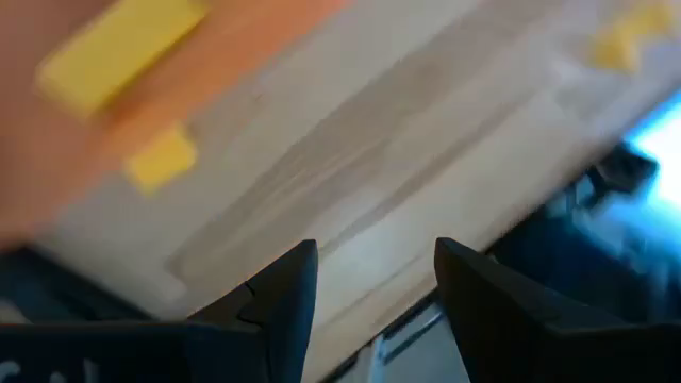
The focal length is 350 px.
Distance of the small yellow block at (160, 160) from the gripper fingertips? 5.7 inches.
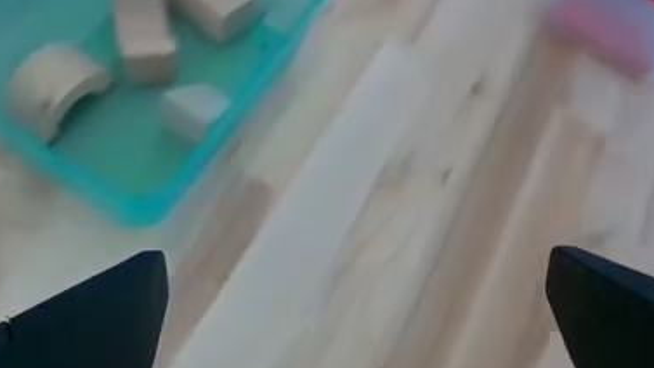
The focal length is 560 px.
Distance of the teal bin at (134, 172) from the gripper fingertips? 9.4 inches.
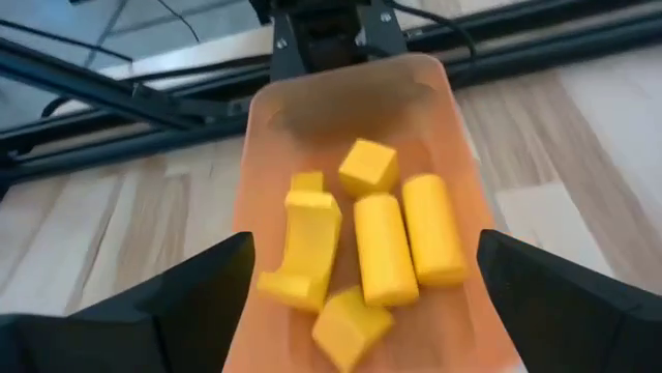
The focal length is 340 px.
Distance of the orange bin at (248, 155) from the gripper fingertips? 5.5 inches.
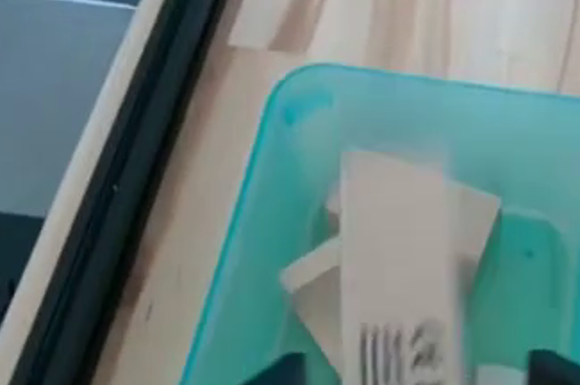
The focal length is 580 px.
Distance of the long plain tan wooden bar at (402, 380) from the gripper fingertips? 3.4 inches.
